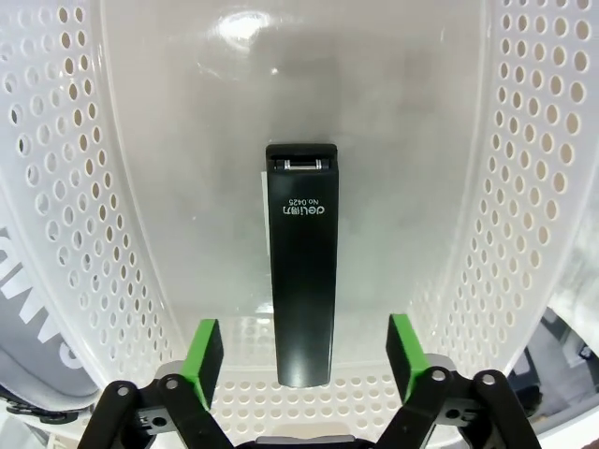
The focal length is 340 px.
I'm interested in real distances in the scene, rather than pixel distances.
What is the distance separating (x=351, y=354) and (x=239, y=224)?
0.130m

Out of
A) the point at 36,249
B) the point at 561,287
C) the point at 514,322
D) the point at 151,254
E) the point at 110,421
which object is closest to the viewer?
the point at 110,421

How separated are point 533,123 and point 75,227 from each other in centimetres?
19.8

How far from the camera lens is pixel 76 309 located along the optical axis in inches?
4.87

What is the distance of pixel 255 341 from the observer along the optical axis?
0.735ft

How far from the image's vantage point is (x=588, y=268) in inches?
9.32

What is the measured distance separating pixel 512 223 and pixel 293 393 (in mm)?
185

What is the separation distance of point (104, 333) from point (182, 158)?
0.095 meters

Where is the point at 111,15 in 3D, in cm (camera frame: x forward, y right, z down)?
(11.6, -8.7, -9.8)

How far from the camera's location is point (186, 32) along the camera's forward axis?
0.125 m

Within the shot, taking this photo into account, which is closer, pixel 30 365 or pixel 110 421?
pixel 110 421

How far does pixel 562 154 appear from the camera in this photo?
9.8 centimetres

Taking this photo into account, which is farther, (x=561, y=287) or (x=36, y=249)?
(x=561, y=287)

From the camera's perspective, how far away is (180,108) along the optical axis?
144mm

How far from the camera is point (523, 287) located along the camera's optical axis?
5.10 inches

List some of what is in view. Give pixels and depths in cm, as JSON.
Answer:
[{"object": "black stapler", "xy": [301, 282], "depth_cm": 14.0}]

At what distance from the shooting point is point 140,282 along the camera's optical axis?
0.181 metres

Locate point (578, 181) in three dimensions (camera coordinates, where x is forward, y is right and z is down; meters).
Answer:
(0.093, 0.100, -0.017)
